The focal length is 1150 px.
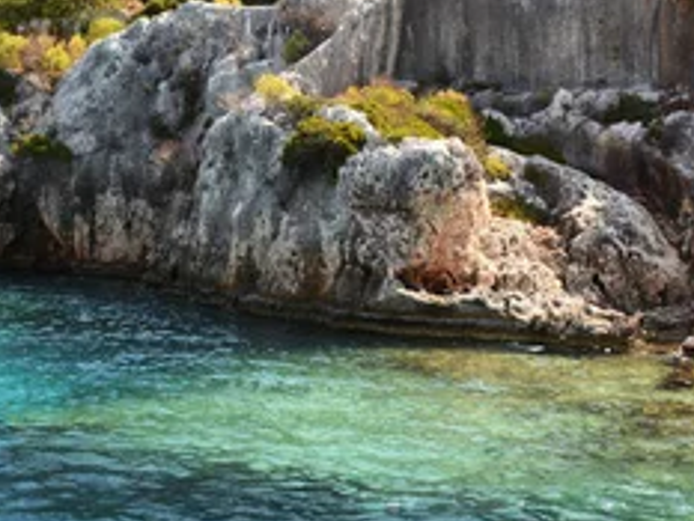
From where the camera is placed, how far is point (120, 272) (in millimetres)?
41026

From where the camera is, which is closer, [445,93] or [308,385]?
[308,385]

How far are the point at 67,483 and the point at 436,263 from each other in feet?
53.6

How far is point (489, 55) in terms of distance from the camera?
37.8 meters

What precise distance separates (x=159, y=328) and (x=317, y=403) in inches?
372

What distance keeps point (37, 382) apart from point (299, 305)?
10894 mm

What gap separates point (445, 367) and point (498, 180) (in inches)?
350

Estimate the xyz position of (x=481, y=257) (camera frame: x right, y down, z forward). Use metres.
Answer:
(3.39, -0.08, 30.72)

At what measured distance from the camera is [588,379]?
24.9 metres

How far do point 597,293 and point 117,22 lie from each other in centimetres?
2689

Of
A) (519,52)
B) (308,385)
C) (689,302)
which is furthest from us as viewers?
(519,52)

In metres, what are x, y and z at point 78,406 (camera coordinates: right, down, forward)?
(-4.93, 2.69, 20.76)

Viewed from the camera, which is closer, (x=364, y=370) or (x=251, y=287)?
(x=364, y=370)

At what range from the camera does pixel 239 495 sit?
1565cm

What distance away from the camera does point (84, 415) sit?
2007 cm

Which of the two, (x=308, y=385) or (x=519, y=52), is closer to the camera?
(x=308, y=385)

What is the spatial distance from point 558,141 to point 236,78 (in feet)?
37.0

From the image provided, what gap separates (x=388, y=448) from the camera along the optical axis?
733 inches

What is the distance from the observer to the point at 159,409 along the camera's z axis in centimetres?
2073

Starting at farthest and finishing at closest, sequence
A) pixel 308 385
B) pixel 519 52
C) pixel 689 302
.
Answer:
1. pixel 519 52
2. pixel 689 302
3. pixel 308 385

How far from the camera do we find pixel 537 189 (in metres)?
33.4

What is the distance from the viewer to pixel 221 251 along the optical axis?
35251mm

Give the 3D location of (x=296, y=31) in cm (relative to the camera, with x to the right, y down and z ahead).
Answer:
(-184, -812, 4094)
